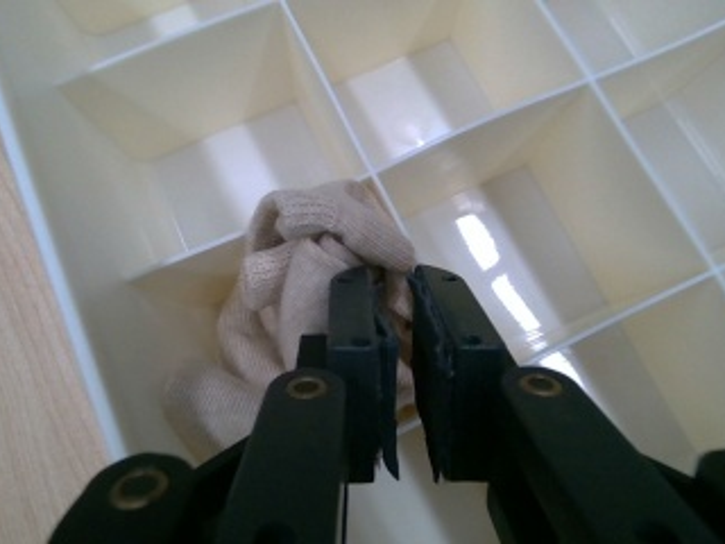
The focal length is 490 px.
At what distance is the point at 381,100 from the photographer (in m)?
0.179

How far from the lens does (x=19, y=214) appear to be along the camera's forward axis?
168mm

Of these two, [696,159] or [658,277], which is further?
[696,159]

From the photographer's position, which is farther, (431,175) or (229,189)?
(229,189)

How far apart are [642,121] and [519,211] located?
59 millimetres

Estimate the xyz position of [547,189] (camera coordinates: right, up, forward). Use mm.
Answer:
(63, 28, 169)

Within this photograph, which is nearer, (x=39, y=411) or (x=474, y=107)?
(x=39, y=411)

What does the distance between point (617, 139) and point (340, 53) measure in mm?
91

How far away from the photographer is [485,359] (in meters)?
0.073

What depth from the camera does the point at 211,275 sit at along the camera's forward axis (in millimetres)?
140

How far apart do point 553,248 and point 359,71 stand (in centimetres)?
9.3

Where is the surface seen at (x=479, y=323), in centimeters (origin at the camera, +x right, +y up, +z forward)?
(1.8, -0.8, 7.9)

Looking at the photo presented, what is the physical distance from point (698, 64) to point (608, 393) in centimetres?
11.1

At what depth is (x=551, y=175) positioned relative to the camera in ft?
0.538

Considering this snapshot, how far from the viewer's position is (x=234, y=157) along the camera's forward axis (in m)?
0.173

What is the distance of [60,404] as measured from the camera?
15.4 centimetres

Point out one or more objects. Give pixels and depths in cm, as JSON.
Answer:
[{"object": "beige sock", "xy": [306, 277], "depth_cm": 9.2}]

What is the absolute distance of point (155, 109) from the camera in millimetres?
151
